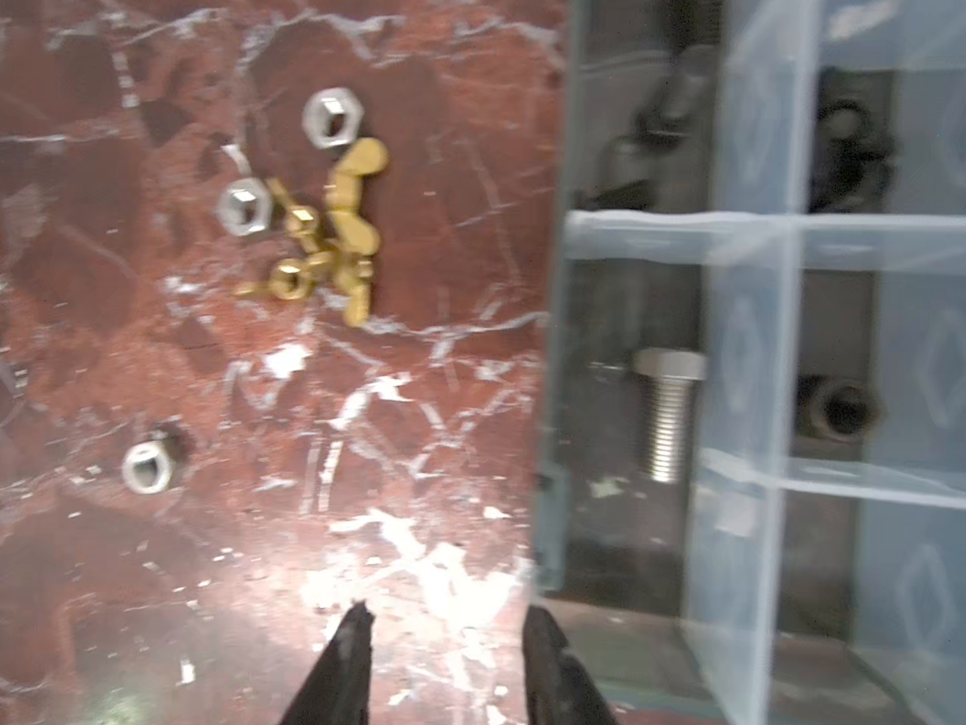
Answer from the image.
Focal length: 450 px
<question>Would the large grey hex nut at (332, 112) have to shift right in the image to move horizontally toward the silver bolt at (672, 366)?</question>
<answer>Yes</answer>
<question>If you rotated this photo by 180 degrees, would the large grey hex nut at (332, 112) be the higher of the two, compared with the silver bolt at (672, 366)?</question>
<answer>No</answer>
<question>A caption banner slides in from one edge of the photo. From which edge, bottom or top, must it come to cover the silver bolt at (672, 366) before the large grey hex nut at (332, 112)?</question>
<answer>Bottom</answer>
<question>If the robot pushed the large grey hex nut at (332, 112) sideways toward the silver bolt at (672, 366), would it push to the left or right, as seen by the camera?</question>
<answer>Right</answer>
